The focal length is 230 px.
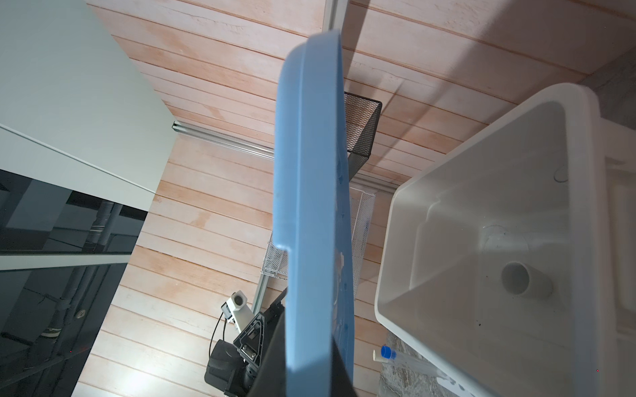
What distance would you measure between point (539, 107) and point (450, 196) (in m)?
0.215

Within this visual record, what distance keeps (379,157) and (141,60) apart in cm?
73.4

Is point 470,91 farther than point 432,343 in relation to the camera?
Yes

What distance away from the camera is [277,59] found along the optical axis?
1.551ft

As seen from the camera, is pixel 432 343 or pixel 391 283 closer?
pixel 432 343

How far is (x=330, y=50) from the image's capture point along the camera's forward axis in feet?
0.222

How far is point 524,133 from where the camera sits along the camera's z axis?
0.235 metres

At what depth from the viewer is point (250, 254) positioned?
0.810 meters

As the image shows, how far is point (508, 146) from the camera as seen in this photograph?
25.7 cm

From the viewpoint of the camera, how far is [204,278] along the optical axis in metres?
0.777

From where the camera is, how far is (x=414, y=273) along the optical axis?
0.439 metres

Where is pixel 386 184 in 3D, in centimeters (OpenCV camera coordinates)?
(25.5, -4.9, 87.8)

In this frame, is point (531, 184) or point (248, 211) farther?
point (248, 211)

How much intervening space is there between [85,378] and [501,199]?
3.930 ft

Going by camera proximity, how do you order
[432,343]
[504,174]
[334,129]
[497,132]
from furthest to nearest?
[504,174]
[432,343]
[497,132]
[334,129]

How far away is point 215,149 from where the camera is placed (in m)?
0.866

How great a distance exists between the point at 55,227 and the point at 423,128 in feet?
9.082

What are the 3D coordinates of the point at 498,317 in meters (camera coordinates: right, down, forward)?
(0.284, 0.177, 0.382)

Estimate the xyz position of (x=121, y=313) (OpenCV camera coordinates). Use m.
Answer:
(-0.674, 0.369, 0.724)

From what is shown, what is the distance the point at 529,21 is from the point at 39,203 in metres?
2.678

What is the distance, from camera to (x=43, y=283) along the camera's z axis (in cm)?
177.4

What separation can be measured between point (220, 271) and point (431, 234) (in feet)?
2.247

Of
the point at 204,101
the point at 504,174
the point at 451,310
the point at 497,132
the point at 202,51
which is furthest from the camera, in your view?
the point at 204,101
